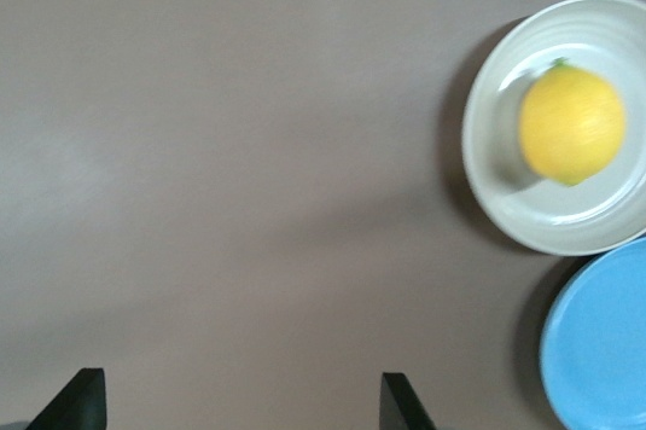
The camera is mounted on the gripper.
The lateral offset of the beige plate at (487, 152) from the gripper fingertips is 7.1 inches right.
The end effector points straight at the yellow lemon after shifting 8.4 inches right and 4.4 inches up.
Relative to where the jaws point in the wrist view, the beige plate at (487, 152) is 3.8 inches up.
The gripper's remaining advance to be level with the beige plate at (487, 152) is 8.5 inches.
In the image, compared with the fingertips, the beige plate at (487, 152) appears higher.
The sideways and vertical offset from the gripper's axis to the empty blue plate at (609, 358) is 12.0 inches right and 3.2 inches down.
